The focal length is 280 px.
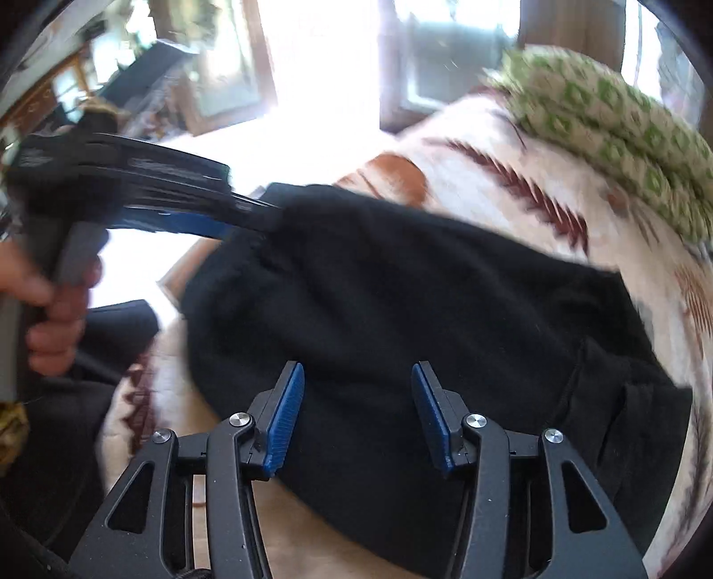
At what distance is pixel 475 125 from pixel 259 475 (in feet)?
1.365

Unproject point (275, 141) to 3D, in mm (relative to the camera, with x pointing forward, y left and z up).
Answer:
(1244, 414, 827)

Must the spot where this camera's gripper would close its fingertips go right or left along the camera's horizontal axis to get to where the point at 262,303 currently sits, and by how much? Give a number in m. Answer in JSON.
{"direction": "left", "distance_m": 0.051}

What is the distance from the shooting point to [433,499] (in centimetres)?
8.9

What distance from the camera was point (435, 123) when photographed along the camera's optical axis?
0.325 metres

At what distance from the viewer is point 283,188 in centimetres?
18.4

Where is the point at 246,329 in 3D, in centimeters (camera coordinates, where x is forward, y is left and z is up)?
(14.0, 5.7, -1.7)

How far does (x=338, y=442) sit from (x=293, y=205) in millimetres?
144

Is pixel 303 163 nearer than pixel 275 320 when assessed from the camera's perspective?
No

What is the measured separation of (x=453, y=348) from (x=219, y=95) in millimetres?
2164

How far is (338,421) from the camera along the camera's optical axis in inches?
4.54

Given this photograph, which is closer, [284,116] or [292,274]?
[292,274]

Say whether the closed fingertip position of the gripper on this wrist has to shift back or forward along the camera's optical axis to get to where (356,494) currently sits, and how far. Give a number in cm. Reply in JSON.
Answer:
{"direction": "back", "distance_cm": 3.5}

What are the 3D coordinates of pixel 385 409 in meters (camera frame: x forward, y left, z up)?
(0.116, -0.014, -0.050)

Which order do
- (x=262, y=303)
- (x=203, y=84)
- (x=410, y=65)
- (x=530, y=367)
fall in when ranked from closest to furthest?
(x=530, y=367) → (x=262, y=303) → (x=410, y=65) → (x=203, y=84)

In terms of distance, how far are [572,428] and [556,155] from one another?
33.0 centimetres

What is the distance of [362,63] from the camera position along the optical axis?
3.645 feet

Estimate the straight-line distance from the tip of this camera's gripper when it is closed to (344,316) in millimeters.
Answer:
29

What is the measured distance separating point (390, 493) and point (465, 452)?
1.99 inches

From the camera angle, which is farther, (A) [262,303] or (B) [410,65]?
(B) [410,65]

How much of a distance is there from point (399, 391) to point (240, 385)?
7.8 centimetres

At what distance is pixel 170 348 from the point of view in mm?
161

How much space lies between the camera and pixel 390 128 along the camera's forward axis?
119.4cm

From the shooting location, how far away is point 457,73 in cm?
78.8

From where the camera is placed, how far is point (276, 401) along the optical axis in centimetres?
8.8

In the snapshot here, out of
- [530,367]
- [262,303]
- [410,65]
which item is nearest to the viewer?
[530,367]

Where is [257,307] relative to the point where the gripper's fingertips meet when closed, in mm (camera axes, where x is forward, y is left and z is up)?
(15, 54, 31)
